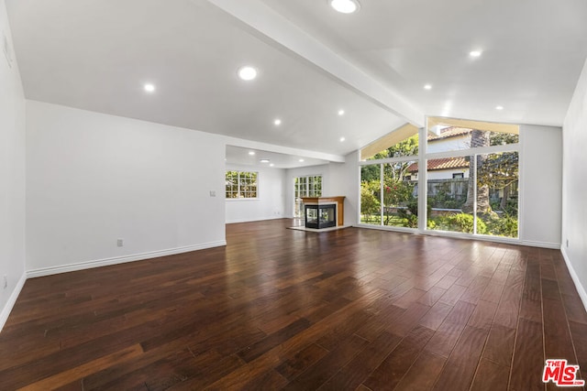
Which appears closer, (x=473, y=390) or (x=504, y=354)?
(x=473, y=390)

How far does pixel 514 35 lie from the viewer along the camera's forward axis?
7.36ft

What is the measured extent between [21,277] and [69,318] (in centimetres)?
137

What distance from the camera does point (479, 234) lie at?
230 inches

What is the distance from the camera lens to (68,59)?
9.34 ft

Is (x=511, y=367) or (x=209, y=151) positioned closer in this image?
(x=511, y=367)

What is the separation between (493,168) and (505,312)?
4.46 metres

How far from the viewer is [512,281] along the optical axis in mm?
3154

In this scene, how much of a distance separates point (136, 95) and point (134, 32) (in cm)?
121

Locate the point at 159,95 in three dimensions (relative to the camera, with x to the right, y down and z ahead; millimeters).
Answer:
(-1942, -1445, 3697)

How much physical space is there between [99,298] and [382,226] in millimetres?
6719

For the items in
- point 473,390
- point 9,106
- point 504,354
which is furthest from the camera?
point 9,106

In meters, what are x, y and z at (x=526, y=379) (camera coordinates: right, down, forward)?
(1.38, 1.09, 1.52)

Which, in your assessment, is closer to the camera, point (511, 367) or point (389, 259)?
point (511, 367)

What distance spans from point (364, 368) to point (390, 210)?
6316mm

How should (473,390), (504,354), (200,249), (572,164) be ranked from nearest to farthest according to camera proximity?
(473,390), (504,354), (572,164), (200,249)

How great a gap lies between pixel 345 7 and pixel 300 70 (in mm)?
1440

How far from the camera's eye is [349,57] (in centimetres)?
319

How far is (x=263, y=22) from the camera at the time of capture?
2.37m

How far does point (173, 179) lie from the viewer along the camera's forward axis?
4586 mm

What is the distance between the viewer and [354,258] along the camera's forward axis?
14.0ft

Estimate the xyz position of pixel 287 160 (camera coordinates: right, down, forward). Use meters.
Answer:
(-0.20, -1.18, 8.65)

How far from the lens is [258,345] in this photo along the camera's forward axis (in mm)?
1858
